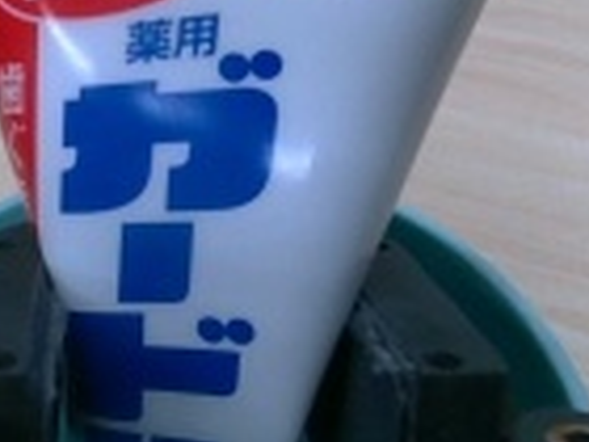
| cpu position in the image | cpu not found |
